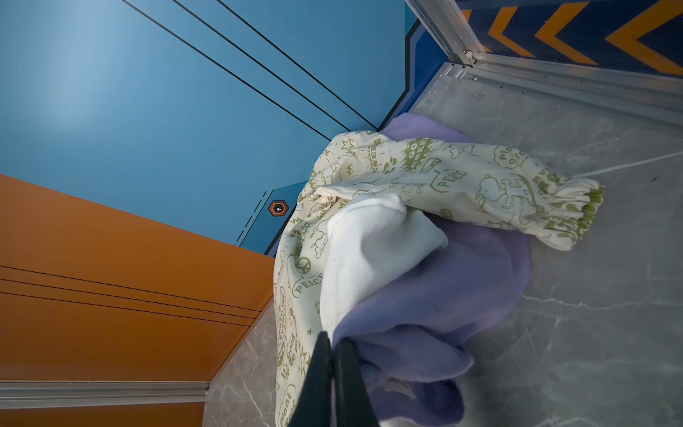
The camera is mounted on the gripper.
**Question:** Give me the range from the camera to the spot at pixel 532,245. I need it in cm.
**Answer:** The camera is 24.4 cm from the spot at pixel 532,245.

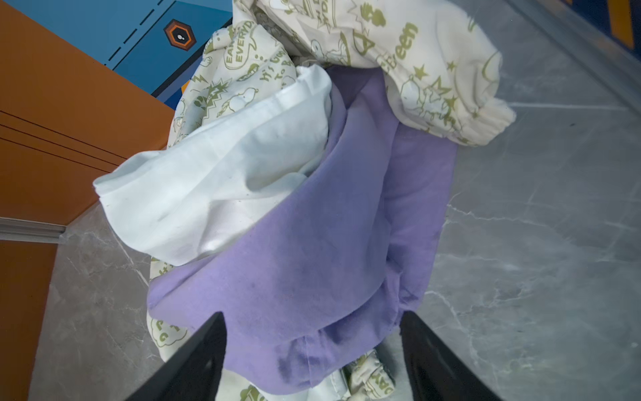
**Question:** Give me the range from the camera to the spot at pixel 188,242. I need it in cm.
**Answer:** The camera is 16.0 cm from the spot at pixel 188,242.

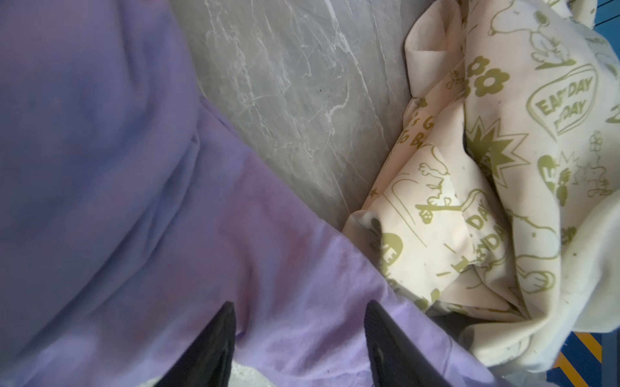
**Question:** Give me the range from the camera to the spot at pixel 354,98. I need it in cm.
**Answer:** The camera is 19.3 cm from the spot at pixel 354,98.

